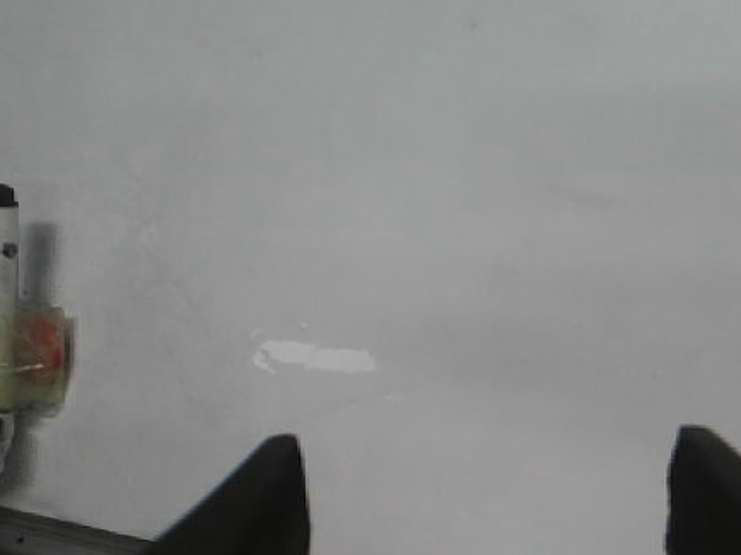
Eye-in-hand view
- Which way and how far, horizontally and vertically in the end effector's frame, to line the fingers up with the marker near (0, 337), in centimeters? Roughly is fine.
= 20 to the left and 8 down
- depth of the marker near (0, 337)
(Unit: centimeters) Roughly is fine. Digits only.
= 35
